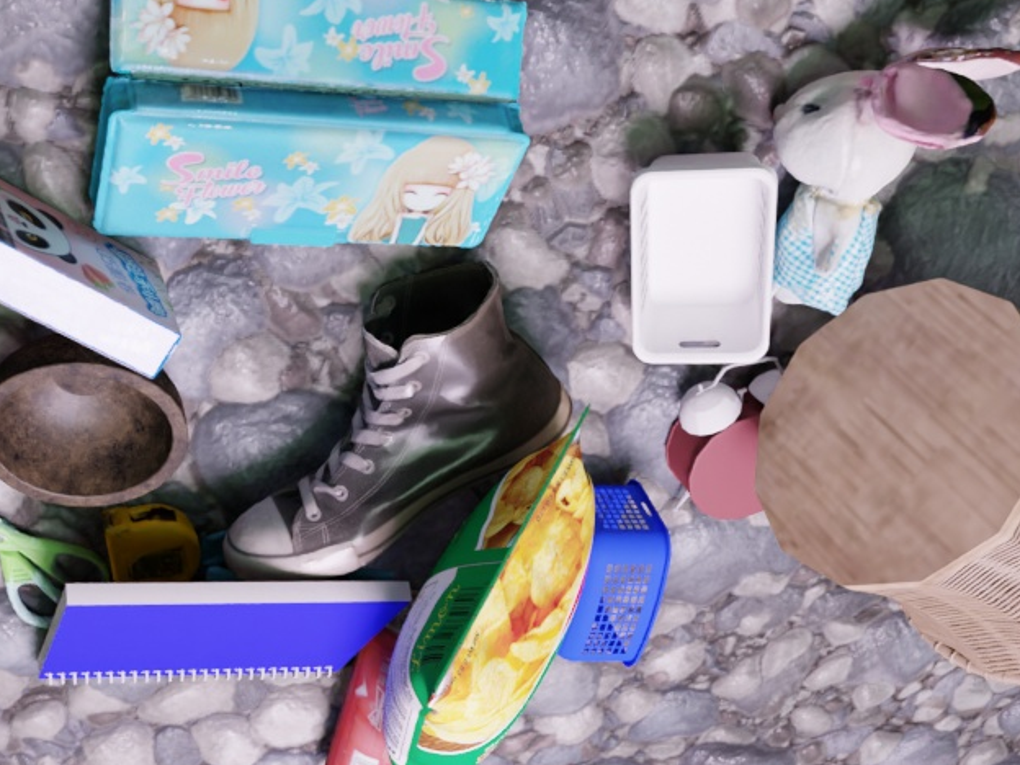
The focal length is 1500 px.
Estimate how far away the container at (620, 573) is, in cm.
101.9
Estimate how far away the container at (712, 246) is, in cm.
89.7
